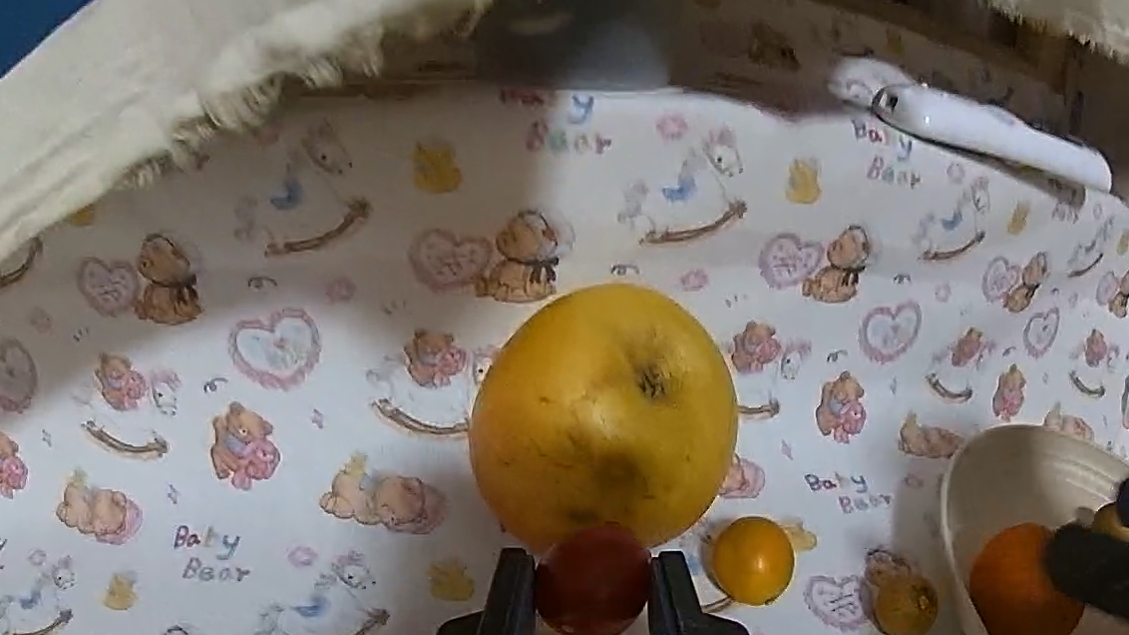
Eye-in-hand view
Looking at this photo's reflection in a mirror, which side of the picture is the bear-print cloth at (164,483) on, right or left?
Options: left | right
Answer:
right
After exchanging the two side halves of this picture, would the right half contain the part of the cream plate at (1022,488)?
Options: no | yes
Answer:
no
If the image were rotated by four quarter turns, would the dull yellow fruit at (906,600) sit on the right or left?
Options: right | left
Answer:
right
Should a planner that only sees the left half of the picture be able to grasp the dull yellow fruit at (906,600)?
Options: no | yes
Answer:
no
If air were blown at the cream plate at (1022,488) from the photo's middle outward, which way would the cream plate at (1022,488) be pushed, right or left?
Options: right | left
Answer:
right
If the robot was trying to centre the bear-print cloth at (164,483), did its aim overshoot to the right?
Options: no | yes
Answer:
yes
